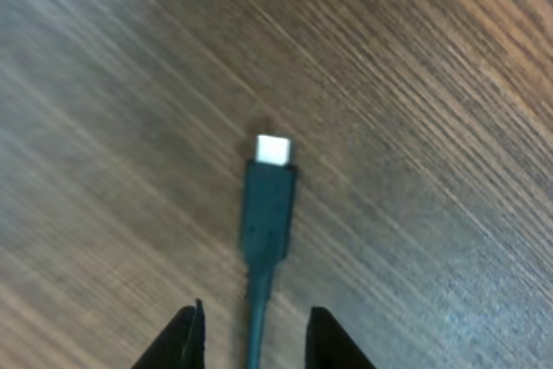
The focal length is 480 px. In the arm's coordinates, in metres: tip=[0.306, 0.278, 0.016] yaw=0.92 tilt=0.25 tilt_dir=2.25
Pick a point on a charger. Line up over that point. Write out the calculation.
Charger: at (267, 207)
Where the gripper would land: (248, 273)
Error right in the picture ≈ 0.004 m
Error up in the picture ≈ 0.018 m
Picture right, in the arm's axes = (cos(yaw), sin(yaw)) = (cos(0.92), sin(0.92)) = (0.606, 0.796)
Picture up, in the arm's axes = (-sin(yaw), cos(yaw)) = (-0.796, 0.606)
Move = error right * picture right + error up * picture up = 0.004 * (0.606, 0.796) + 0.018 * (-0.796, 0.606) = (-0.012, 0.014) m
Goal = tip + move = (0.306, 0.278) + (-0.012, 0.014) = (0.294, 0.292) m
Length of the move = sqrt((-0.012)^2 + 0.014^2) = 0.018 m
Lined up already (within 0.02 m)? 0.018 < 0.02, so yes
